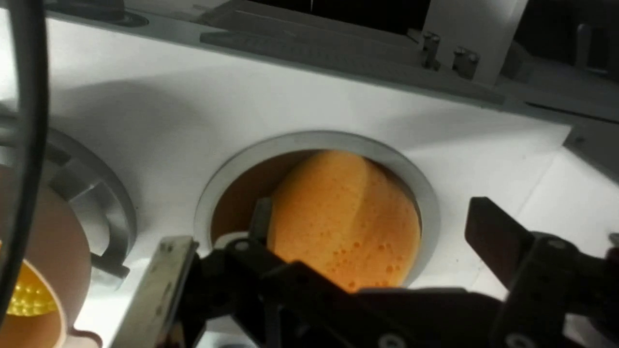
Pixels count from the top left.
(1) Please identify which of the spot at column 595, row 282 and the spot at column 318, row 235 is nearest the camera.
Solution: The spot at column 595, row 282
(2) What is the distance between the camera and the round sink seen at column 319, row 138? A rough figure will do.
Solution: Roughly 0.21 meters
(3) If I'm looking through this camera, how far away is the spot at column 271, row 266? A rough figure will do.
Solution: Roughly 0.10 meters
(4) Measure the straight-line distance from the orange sponge seen at column 346, row 217 to the spot at column 461, row 68. A rough figure will do.
Solution: Roughly 0.21 meters
(5) Estimate the distance between the camera and the spot at column 297, row 14. A rough figure will do.
Solution: Roughly 0.51 meters
(6) How far from the round sink seen at column 319, row 138 is the spot at column 595, row 282? A rough figure will do.
Solution: Roughly 0.14 meters
